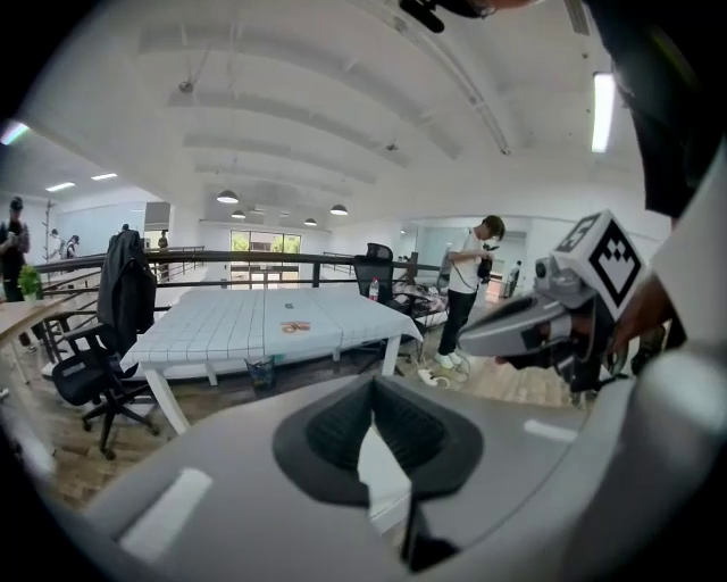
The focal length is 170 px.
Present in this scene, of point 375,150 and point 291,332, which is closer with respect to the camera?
point 291,332

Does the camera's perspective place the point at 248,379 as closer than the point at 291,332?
No

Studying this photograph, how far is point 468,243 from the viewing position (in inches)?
56.37

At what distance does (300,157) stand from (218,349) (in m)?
4.749

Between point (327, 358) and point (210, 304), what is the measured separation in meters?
1.187

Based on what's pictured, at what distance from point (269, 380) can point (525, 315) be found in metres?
1.516

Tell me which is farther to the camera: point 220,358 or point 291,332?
point 291,332

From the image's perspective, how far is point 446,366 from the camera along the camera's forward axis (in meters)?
1.629

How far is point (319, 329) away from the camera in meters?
0.666

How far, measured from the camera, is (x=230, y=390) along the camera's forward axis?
0.979 m

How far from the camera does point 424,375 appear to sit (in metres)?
1.461

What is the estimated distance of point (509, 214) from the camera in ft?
8.005

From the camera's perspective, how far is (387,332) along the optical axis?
836mm

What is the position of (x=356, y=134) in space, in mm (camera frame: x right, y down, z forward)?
(-241, -3250, 2836)

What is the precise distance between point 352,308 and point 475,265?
48.08 inches

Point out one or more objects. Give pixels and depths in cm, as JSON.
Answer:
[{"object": "person", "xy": [467, 284], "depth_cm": 147.1}]

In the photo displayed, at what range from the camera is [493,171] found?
2.492 meters

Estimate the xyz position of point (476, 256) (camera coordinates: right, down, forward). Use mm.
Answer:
(962, -303, 1353)
